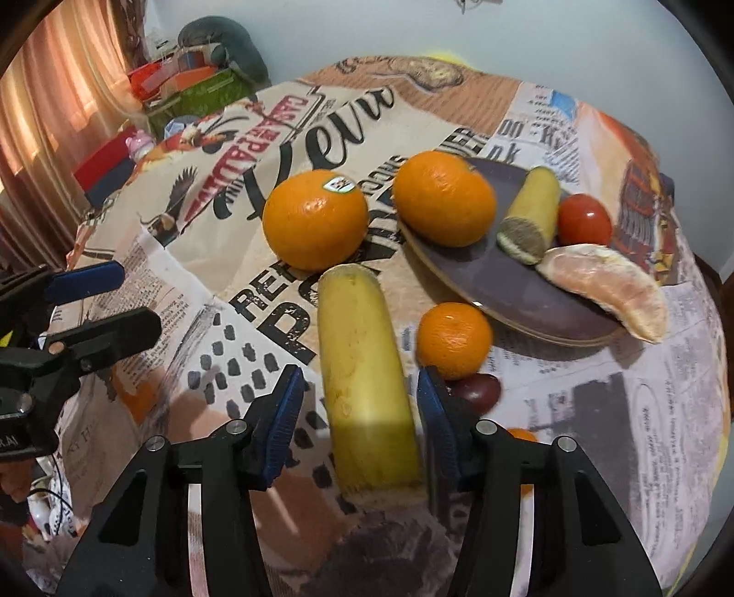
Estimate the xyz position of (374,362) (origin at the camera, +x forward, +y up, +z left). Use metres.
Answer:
(0.108, -0.022, -0.006)

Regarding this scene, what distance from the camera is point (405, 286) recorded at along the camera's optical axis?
162 millimetres

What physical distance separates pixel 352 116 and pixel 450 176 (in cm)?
19.7

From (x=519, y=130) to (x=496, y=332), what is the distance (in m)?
0.305

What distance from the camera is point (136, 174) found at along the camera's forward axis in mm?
238

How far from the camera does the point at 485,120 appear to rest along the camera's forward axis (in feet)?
0.961

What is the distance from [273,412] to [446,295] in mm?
114

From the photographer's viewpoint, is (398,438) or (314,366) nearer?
(398,438)

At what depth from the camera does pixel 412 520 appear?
93 millimetres

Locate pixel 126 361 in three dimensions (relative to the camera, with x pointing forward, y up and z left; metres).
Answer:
(0.142, -0.039, 0.158)

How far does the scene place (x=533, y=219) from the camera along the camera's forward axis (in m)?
0.142

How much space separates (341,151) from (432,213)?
0.163 meters

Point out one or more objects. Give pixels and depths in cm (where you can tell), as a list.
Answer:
- tomato (583,218): 14.8 cm
- green box (192,92): 84.6 cm
- purple plate (518,299): 14.4 cm
- peeled citrus segment (610,289)
- dark red grape (477,391): 11.3 cm
- small mandarin (453,340): 11.6 cm

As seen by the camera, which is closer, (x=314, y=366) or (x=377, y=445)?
(x=377, y=445)

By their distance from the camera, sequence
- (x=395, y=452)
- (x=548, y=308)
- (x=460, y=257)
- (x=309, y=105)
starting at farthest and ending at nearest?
(x=309, y=105), (x=460, y=257), (x=548, y=308), (x=395, y=452)

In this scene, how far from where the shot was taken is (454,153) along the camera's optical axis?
9.84 inches

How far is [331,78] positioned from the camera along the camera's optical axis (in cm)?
34.6

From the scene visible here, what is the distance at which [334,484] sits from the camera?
0.347 ft
